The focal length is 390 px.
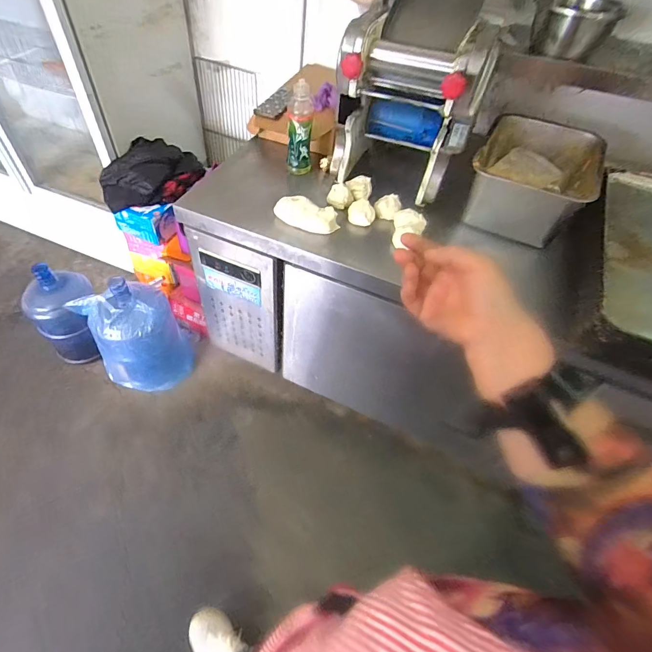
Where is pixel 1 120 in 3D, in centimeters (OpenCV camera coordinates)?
(-129.4, -81.5, 142.1)

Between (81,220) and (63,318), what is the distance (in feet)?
2.94

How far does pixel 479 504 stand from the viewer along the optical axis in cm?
129.3

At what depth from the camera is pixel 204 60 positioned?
150.2 cm

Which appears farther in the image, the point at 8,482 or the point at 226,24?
the point at 226,24

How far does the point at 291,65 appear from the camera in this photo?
4.608 feet

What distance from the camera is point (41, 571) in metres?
1.09

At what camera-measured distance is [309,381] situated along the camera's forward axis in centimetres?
136.2

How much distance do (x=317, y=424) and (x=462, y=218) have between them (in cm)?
87.9

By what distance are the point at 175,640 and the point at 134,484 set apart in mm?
470

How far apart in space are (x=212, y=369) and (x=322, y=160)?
96.4cm

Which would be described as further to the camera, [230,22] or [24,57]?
[24,57]

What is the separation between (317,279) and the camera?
103.3 centimetres

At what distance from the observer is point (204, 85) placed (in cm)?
156.8

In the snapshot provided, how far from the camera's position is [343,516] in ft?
4.42

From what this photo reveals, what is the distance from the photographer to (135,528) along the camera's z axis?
1196mm

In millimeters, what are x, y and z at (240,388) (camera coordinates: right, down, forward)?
(-363, 261, 1571)

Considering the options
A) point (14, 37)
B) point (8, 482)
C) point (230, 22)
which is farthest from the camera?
point (14, 37)

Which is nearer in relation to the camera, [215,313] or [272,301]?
[272,301]

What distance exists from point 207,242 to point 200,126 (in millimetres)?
946

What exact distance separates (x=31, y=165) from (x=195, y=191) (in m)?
1.15

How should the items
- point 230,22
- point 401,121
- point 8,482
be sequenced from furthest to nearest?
point 230,22, point 8,482, point 401,121

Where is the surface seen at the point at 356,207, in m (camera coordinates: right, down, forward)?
(0.069, -0.295, 0.982)
